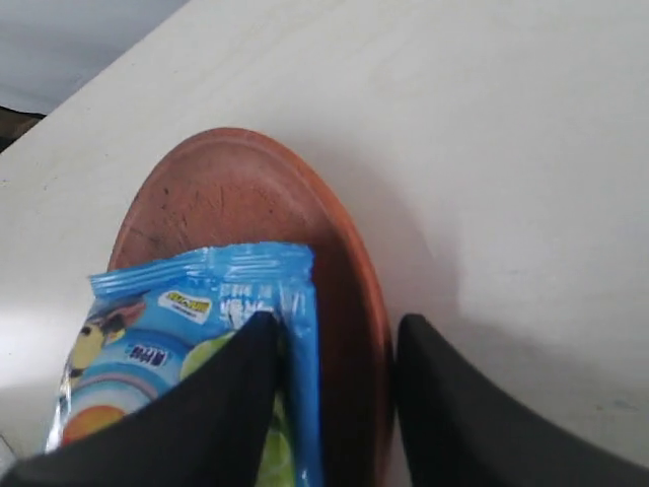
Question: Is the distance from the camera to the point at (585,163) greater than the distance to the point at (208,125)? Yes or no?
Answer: no

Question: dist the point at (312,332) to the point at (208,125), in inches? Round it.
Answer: 5 in

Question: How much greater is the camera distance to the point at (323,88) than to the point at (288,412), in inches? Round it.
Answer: 2 in

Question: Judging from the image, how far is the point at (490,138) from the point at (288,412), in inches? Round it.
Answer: 3 in

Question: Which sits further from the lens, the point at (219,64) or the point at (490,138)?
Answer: the point at (219,64)

